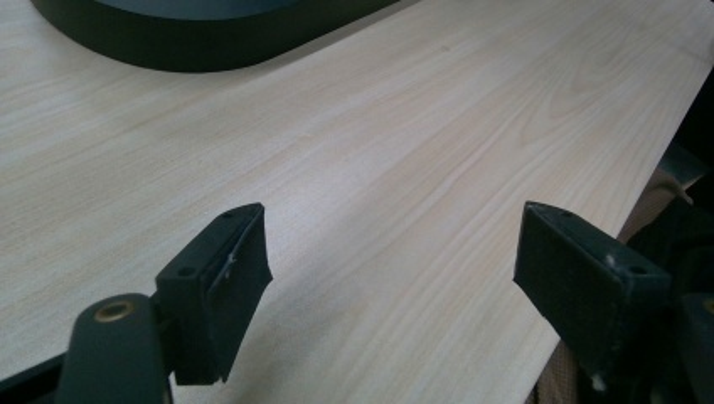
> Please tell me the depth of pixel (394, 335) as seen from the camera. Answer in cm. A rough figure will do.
14 centimetres
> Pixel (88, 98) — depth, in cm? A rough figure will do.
16 centimetres
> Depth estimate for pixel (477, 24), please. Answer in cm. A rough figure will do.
26 centimetres
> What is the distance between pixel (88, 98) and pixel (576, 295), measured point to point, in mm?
192 millimetres
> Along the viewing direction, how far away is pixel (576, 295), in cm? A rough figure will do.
8 centimetres
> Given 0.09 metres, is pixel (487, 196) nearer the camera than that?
no
